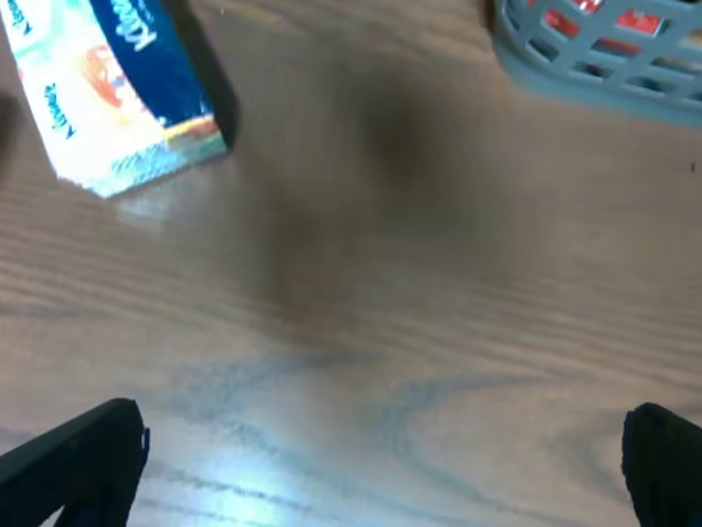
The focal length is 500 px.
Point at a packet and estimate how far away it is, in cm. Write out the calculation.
Position in the image: (113, 90)
Edge pixels: (26, 97), (177, 40)
Size in pixels = √((177 - 26)² + (97 - 40)²) = 161 px
Real size ≈ 7.2 cm
Depth = focal length × real size / size in pixels = 500 × 7.2 / 161 = 22.4 cm
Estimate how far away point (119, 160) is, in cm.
22.9
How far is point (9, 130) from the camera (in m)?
0.270
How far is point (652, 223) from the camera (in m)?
0.308
